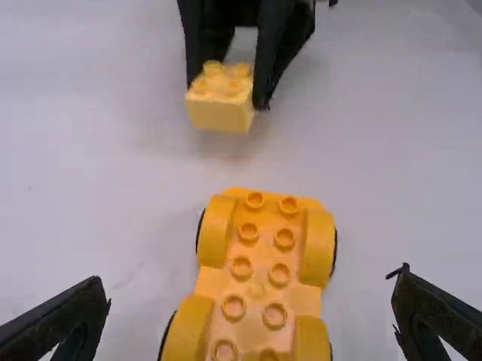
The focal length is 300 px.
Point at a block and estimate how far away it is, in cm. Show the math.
Pixel: (218, 97)
Edge pixels: (186, 94), (251, 98)
Size in the image = sqrt((251 - 186)**2 + (98 - 94)**2) = 65 px
Real size ~ 3.4 cm
Depth = focal length * real size / size in the image = 300 * 3.4 / 65 = 15.7 cm
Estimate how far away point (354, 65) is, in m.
0.24
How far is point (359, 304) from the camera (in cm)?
13.7
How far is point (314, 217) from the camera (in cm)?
12.6
